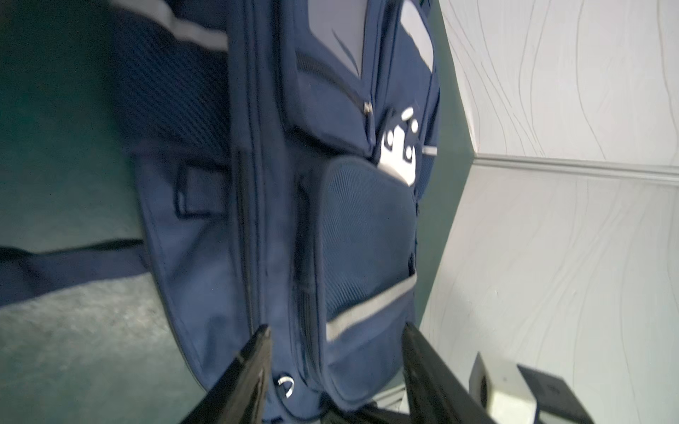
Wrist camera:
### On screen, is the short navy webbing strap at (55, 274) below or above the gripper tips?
In the shot, the short navy webbing strap at (55, 274) is above the gripper tips.

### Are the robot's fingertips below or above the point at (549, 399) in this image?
The robot's fingertips appear above the point at (549, 399) in the image.

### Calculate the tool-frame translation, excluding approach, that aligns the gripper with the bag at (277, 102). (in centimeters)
The gripper should go 3.5 centimeters to the left and 7.5 centimeters up.

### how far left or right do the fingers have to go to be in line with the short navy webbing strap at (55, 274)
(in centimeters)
About 17.8 centimeters to the left, I think.

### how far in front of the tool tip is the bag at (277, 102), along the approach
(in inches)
Roughly 3.9 inches.

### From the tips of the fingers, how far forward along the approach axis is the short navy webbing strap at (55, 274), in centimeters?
I'd say 5.7 centimeters.

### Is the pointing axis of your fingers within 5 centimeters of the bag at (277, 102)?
no

